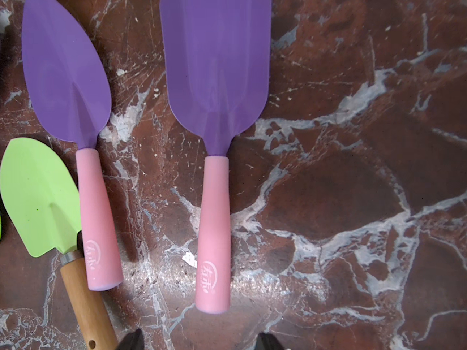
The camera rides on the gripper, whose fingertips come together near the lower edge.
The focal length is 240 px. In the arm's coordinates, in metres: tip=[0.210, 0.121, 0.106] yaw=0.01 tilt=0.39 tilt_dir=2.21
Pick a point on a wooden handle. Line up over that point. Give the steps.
Wooden handle: pixel (86, 301)
Spot straight below the gripper: (224, 266)
Error right in the image ≈ -0.113 m
Error up in the image ≈ -0.040 m
Image right, in the arm's axes = (cos(yaw), sin(yaw)) = (cos(0.01), sin(0.01)) = (1.000, 0.010)
Image up, in the arm's axes = (-sin(yaw), cos(yaw)) = (-0.010, 1.000)
Move = error right × image right + error up × image up = -0.113 × (1.000, 0.010) + (-0.040) × (-0.010, 1.000) = (-0.113, -0.041) m
Target = tip + move = (0.210, 0.121) + (-0.113, -0.041) = (0.097, 0.080) m
Length of the move = √((-0.113)² + (-0.041)²) = 0.120 m
Lined up before moving (within 0.02 m)? 0.120 ≥ 0.02, so no
